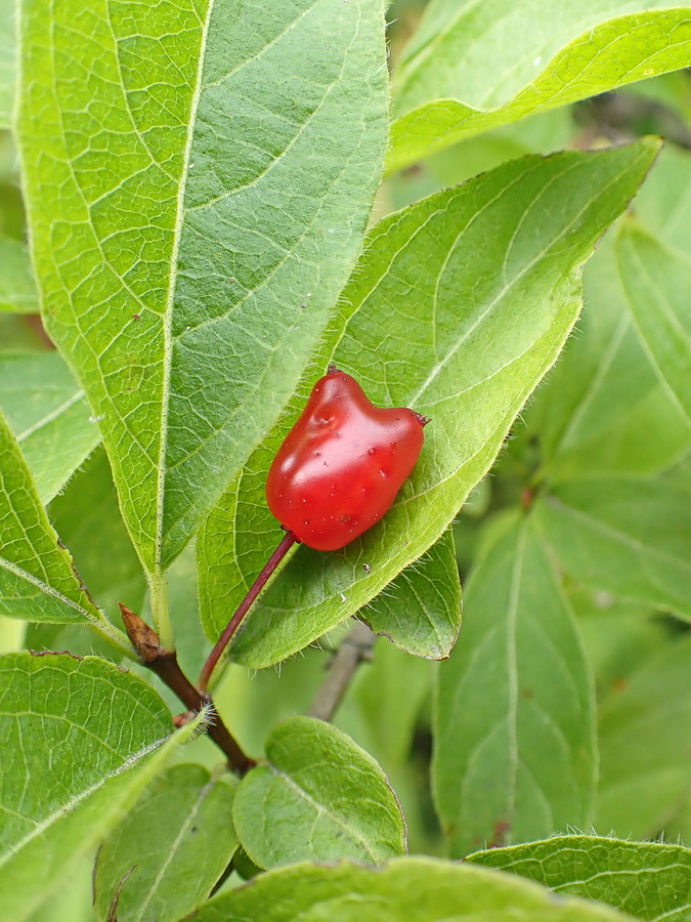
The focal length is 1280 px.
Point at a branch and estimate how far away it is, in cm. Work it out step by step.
Position in the image: (182, 686)
Edges: (119, 602), (248, 770)
Apparent size = sqrt((248 - 119)**2 + (770 - 602)**2) = 212 px
Actual size ~ 1.6 cm
Depth = focal length * actual size / apparent size = 1280 * 1.6 / 212 = 9.7 cm
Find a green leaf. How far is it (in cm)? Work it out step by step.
Position in the image: (432, 359)
Edges: (235, 658), (579, 154)
Apparent size = sqrt((579 - 235)**2 + (658 - 154)**2) = 610 px
Actual size ~ 4.7 cm
Depth = focal length * actual size / apparent size = 1280 * 4.7 / 610 = 9.9 cm
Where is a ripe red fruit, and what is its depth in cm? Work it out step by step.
Position in the image: (342, 464)
Edges: (297, 538), (377, 407)
Apparent size = sqrt((377 - 297)**2 + (538 - 407)**2) = 153 px
Actual size ~ 1.1 cm
Depth = focal length * actual size / apparent size = 1280 * 1.1 / 153 = 9.2 cm
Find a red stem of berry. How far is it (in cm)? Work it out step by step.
Position in the image: (244, 609)
Edges: (197, 686), (291, 533)
Apparent size = sqrt((291 - 197)**2 + (686 - 533)**2) = 180 px
Actual size ~ 1.3 cm
Depth = focal length * actual size / apparent size = 1280 * 1.3 / 180 = 9.2 cm
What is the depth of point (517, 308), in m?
0.097
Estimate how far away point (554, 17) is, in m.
0.109
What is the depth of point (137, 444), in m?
0.091
